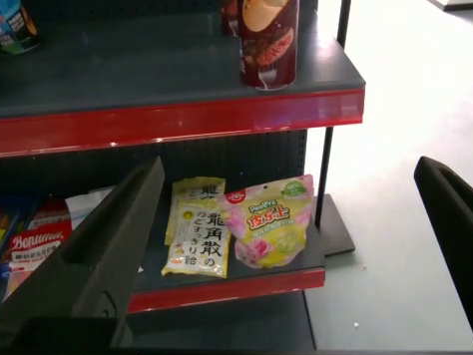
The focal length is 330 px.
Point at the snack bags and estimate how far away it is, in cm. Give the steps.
Location: (242, 224)
Edges: (232, 235), (311, 215)
Apparent size = sqrt((311 - 232)^2 + (235 - 215)^2) = 81 px
Actual size ≈ 15.4 cm
Depth = focal length * actual size / apparent size = 330 * 15.4 / 81 = 62.7 cm
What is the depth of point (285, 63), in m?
0.352
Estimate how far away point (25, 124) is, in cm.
34.5
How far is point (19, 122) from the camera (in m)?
0.343
